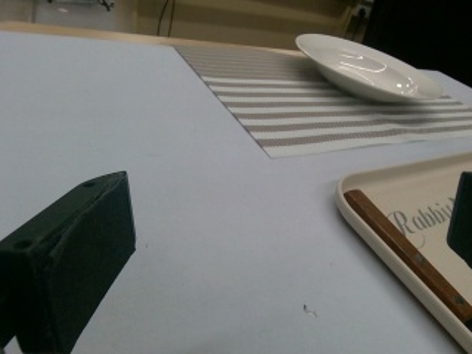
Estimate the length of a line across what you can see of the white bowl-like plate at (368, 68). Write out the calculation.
Actual span ≈ 19.0 cm
Edges: (297, 46), (435, 98)
Span in pixels = sqrt((435 - 297)^2 + (98 - 46)^2) = 147 px
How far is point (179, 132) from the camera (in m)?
0.253
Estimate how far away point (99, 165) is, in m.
0.201
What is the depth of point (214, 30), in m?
1.587
